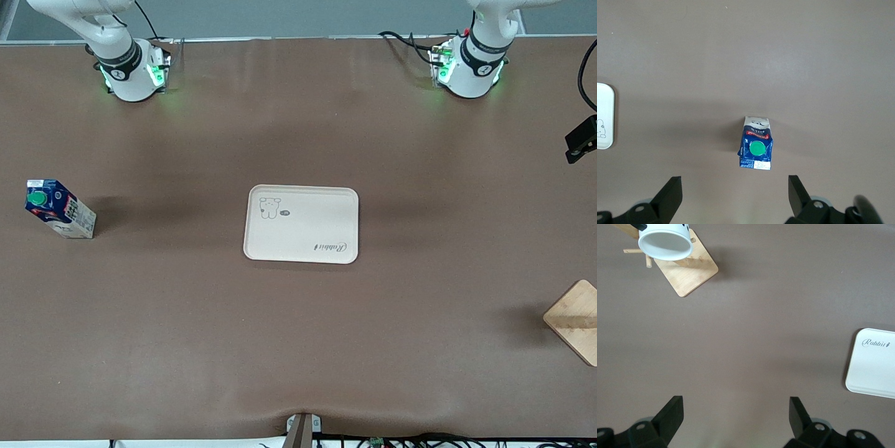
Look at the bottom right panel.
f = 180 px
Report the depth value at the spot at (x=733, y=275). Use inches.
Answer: Its depth is about 23.1 in.
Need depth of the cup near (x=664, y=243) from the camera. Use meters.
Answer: Looks like 0.367 m.
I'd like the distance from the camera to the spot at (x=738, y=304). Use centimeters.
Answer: Roughly 60.0 cm.
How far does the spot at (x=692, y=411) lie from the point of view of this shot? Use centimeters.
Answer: Depth: 66.5 cm.
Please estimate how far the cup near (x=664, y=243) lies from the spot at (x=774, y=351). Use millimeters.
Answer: Around 434 mm.
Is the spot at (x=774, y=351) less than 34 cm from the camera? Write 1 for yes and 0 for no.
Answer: 0
